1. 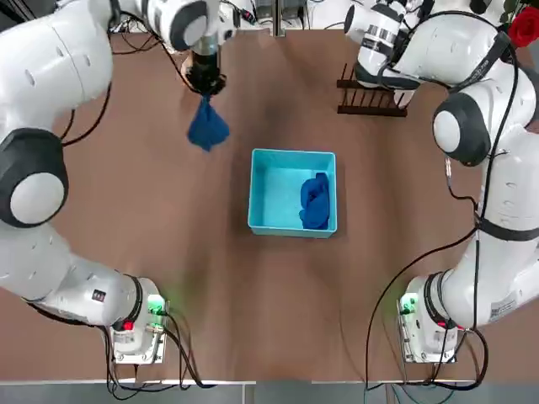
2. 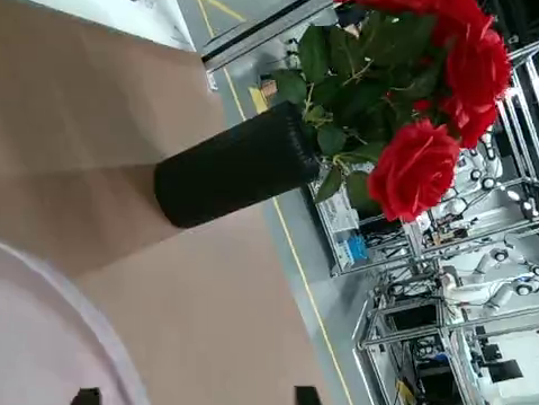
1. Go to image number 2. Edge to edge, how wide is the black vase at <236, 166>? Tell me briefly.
92 millimetres, roughly.
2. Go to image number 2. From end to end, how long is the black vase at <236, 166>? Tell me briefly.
I'd guess 206 millimetres.
